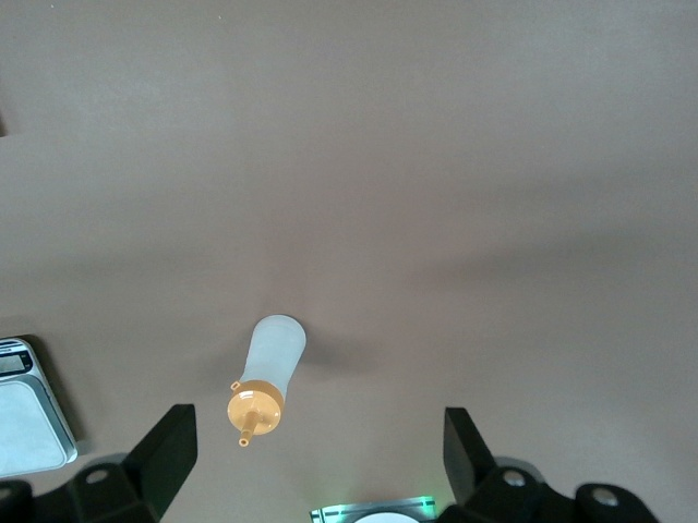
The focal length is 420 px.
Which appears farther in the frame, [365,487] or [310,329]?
[365,487]

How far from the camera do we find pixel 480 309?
0.56 m

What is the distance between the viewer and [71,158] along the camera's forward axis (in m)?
0.49

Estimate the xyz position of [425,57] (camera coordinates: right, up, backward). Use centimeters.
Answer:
(8.1, 22.6, -45.9)

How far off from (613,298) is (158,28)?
2.084ft

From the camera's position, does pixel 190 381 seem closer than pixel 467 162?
No

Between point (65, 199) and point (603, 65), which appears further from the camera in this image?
point (65, 199)

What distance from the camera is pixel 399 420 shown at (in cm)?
61.1

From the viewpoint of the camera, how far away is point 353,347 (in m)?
0.57

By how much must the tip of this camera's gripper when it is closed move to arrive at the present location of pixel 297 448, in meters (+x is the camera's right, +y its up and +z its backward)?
(-0.070, -0.216, -0.462)

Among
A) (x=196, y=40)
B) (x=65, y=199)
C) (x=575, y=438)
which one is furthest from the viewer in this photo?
(x=575, y=438)

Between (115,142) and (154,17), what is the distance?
14.3 cm

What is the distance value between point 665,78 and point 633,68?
0.04 m

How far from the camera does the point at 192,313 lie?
55.5 centimetres

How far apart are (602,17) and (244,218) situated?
455 mm

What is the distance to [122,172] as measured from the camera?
0.50 metres

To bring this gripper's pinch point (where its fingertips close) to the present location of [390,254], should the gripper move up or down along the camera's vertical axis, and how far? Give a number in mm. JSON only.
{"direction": "up", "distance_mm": 71}

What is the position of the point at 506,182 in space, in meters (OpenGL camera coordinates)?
(0.185, 0.097, -0.502)

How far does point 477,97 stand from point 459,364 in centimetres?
34.5

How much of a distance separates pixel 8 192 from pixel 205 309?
0.889 feet

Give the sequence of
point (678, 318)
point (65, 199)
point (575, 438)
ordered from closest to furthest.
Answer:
point (65, 199) < point (678, 318) < point (575, 438)

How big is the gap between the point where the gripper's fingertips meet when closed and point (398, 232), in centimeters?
37.7

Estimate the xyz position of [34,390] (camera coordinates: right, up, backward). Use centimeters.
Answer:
(-42.1, -16.9, -55.4)

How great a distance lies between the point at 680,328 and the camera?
1.856 ft

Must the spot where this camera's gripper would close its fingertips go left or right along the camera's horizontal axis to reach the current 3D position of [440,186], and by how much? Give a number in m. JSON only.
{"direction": "right", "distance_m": 0.116}

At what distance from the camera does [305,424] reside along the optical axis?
613mm

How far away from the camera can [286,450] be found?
2.059 feet
